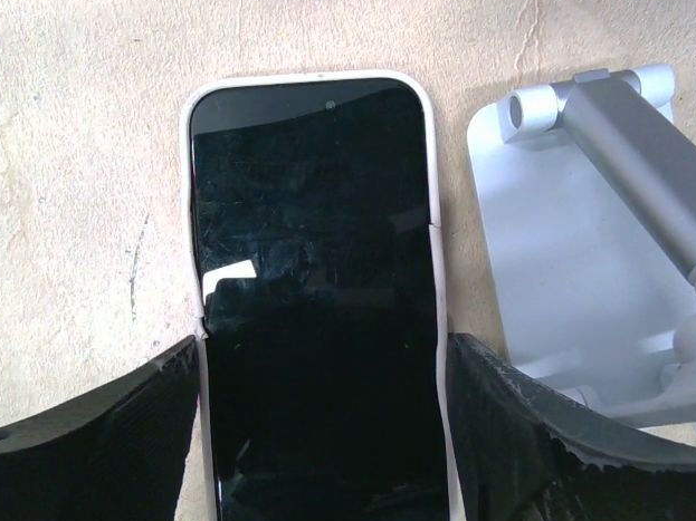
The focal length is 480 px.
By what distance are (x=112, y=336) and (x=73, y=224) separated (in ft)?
0.119

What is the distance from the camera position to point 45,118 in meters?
0.146

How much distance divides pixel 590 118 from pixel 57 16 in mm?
154

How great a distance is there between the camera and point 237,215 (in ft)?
0.467

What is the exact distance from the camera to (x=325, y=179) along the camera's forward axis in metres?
0.142

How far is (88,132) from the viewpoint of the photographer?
0.147 metres

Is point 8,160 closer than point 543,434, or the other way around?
point 543,434

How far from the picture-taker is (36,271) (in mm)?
148

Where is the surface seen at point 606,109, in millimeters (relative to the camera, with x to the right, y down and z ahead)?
(64, -37, 116)

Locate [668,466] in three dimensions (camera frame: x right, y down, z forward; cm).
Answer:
(3.2, 2.0, 4.6)

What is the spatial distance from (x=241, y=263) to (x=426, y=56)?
3.32 inches

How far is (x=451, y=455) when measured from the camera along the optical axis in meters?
0.143

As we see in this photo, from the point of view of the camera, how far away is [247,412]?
0.143 meters

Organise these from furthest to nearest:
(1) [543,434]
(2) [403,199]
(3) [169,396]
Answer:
(2) [403,199] > (3) [169,396] > (1) [543,434]

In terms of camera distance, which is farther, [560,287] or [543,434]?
[560,287]

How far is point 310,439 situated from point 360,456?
0.053ft

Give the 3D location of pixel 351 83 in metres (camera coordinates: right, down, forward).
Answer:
(0.001, -0.053, 0.143)

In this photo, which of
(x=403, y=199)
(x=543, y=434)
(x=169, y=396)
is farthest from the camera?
(x=403, y=199)

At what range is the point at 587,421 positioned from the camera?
0.268 ft

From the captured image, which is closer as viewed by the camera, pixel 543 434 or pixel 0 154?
pixel 543 434

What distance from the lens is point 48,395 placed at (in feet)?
0.492
